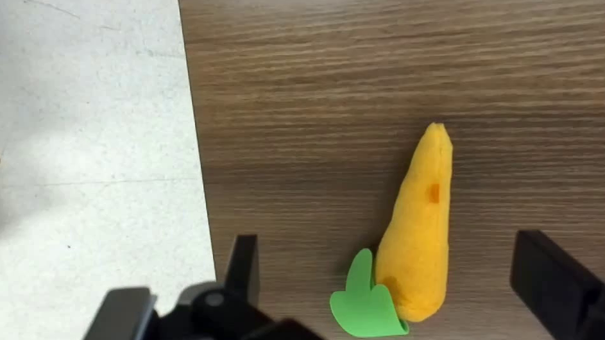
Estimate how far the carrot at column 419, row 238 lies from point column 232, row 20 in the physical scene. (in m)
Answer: Around 0.159m.
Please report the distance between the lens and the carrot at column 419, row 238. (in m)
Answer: Around 0.240m.
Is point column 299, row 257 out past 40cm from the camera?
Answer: No.
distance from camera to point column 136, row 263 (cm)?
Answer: Around 115.3cm.
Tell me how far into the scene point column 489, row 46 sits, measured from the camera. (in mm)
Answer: Around 256mm.
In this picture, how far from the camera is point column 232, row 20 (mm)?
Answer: Around 271mm.
